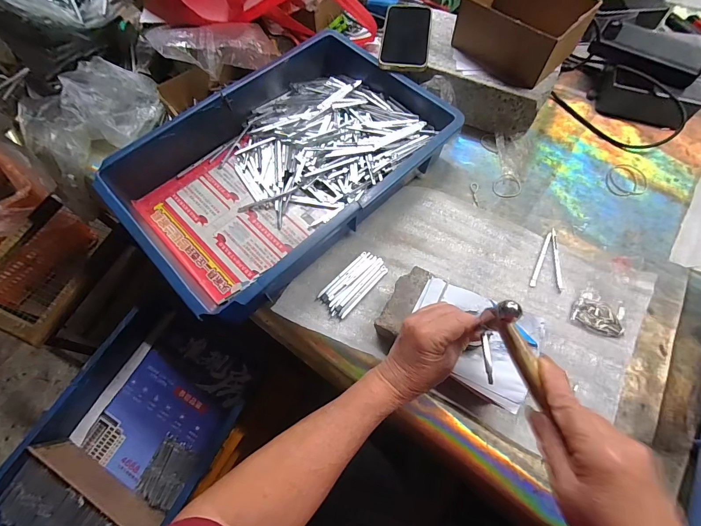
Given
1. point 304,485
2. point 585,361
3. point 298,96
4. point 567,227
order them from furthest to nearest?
point 298,96
point 567,227
point 585,361
point 304,485

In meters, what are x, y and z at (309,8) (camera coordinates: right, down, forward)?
(-0.073, -0.455, 0.608)

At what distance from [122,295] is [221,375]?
472 mm

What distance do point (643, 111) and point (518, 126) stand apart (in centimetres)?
20.8

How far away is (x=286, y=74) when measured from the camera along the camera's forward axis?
0.538m

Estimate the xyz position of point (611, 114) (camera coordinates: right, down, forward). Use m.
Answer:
(0.429, -0.245, 0.561)

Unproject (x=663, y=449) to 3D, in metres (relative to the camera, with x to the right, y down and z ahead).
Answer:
(0.330, 0.197, 0.360)

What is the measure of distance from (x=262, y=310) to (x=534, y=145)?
1.563 ft

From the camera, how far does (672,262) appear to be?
44.5 centimetres

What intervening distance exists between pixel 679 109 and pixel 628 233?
0.203 meters

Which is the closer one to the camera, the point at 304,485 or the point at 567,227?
the point at 304,485

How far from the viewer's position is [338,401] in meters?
0.332

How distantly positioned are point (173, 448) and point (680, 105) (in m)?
0.959

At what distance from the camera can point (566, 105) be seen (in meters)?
0.560

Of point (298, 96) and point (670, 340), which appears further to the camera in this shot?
point (298, 96)

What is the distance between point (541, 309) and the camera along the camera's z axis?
427 mm

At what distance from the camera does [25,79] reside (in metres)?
0.604

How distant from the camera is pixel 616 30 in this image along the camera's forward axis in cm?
53.3

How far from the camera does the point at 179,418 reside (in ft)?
2.034

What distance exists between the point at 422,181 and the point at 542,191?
17.5 cm

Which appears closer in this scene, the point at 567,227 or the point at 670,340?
the point at 670,340

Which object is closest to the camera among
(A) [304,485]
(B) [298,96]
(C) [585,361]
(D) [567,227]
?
(A) [304,485]

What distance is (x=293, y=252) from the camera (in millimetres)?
388
